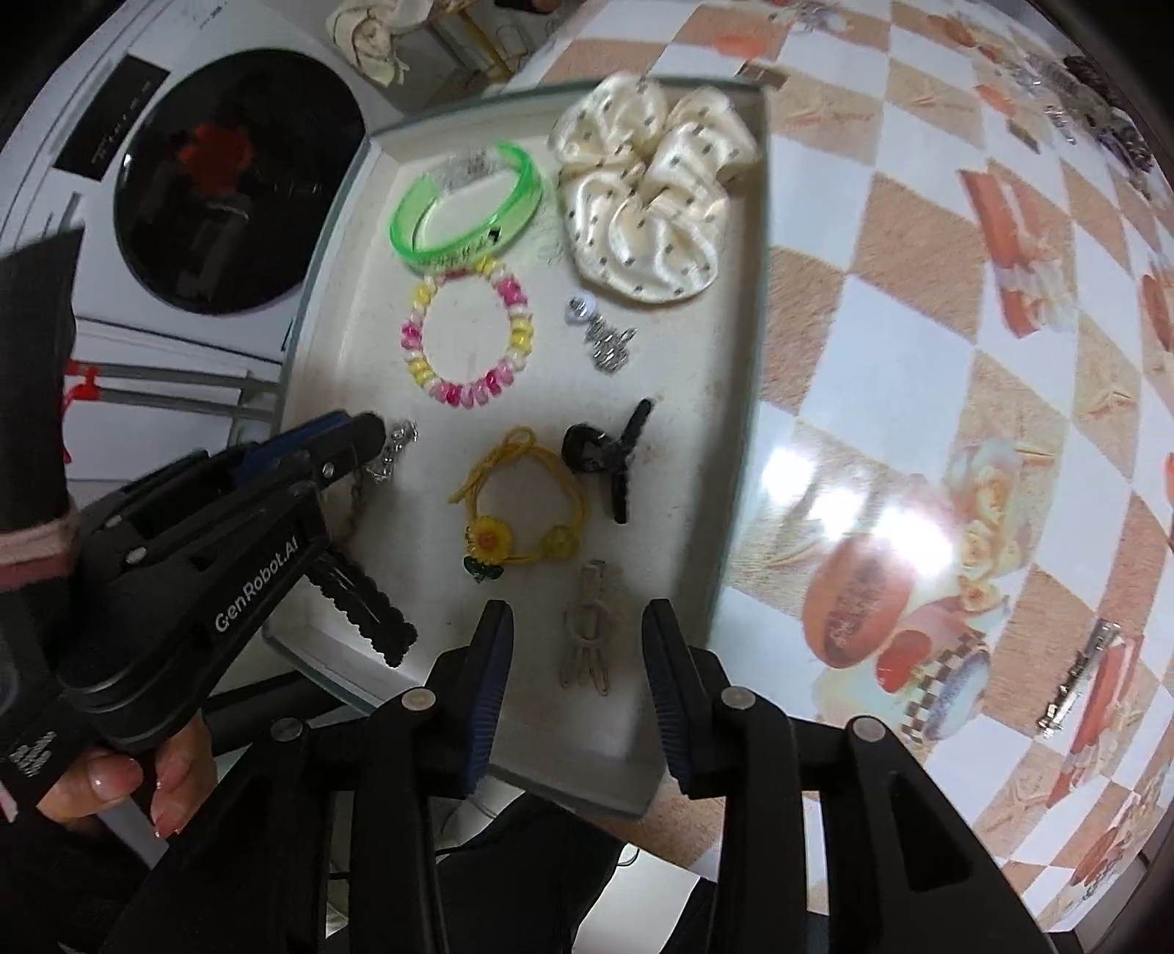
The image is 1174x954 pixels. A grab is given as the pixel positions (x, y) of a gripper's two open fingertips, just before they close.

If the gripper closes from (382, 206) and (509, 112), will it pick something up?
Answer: No

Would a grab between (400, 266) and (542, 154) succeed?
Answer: Yes

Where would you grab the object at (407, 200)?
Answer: [[398, 261], [550, 162]]

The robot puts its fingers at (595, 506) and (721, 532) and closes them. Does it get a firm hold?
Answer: No

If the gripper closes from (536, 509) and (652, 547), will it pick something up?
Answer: No

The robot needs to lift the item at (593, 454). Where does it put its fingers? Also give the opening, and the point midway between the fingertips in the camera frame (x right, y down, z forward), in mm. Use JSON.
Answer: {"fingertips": [[547, 443], [667, 469]], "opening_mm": 46, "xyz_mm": [11, -16, 163]}

